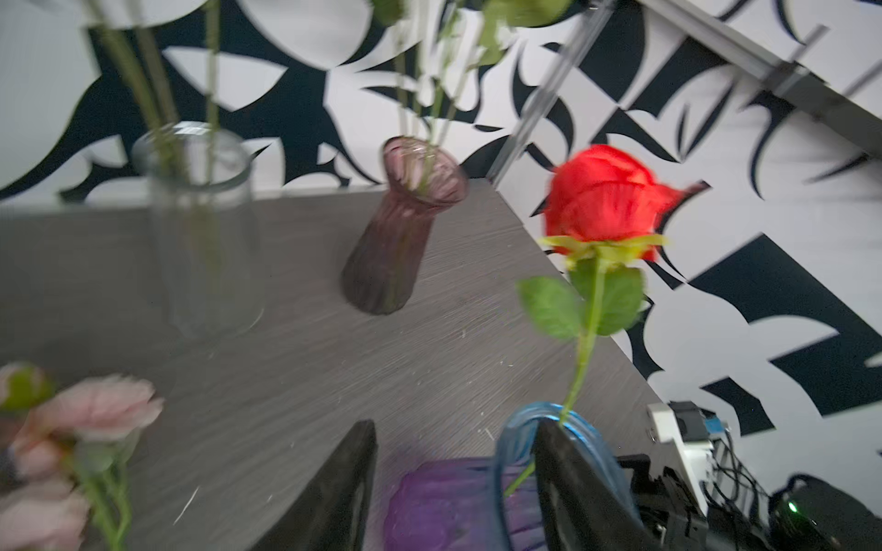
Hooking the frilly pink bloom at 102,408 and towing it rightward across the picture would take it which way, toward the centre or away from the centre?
Toward the centre
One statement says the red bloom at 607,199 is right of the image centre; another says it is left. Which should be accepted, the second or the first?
The first
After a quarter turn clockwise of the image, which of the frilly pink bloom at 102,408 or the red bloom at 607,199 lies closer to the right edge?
The red bloom
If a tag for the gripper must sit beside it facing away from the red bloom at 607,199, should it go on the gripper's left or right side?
Left
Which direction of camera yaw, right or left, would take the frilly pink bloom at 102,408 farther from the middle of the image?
Right
